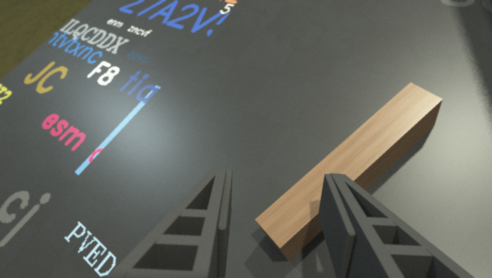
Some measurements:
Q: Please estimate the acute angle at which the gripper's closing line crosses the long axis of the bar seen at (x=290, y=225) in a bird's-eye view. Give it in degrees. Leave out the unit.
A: 40
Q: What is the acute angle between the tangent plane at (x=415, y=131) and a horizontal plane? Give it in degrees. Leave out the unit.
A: 90
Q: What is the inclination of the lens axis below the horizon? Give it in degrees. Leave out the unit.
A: 53
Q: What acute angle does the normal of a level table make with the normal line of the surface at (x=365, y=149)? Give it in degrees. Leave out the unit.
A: 0
